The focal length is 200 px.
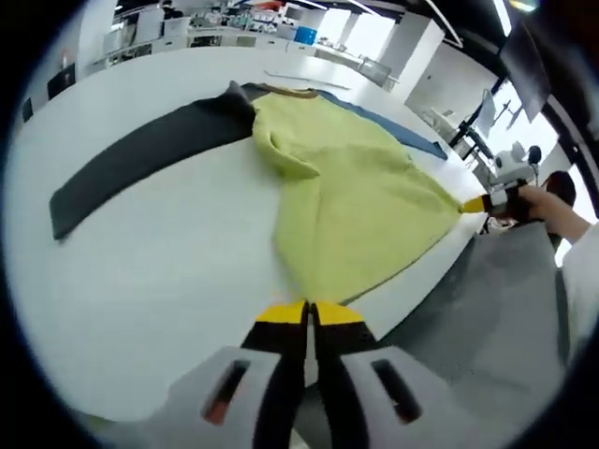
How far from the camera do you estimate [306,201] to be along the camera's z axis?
187 mm

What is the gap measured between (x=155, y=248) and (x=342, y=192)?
0.632 ft

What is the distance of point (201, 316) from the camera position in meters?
0.11

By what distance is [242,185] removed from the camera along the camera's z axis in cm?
18.2

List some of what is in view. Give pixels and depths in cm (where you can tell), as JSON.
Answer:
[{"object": "dark grey strip", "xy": [140, 154]}, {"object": "yellow garment", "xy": [355, 196], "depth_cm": 22.0}, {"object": "white table", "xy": [168, 272], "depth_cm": 11.5}]

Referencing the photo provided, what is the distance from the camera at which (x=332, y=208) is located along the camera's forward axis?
0.655 feet

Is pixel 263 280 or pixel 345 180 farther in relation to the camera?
pixel 345 180

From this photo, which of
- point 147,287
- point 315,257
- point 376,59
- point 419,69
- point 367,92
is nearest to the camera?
point 147,287

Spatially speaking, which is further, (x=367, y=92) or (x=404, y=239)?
(x=367, y=92)

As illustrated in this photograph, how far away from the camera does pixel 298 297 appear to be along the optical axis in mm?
139

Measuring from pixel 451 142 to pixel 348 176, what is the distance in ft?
3.42

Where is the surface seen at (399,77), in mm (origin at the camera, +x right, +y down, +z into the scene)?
(1990, -3103, 3134)

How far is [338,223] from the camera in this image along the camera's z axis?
19.1 centimetres

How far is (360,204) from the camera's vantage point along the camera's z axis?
21.7cm

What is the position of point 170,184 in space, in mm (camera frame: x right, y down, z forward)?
(-133, -33, 156)

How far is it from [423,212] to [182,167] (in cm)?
31.7

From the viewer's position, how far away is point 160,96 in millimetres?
239

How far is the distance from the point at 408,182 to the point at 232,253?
270mm
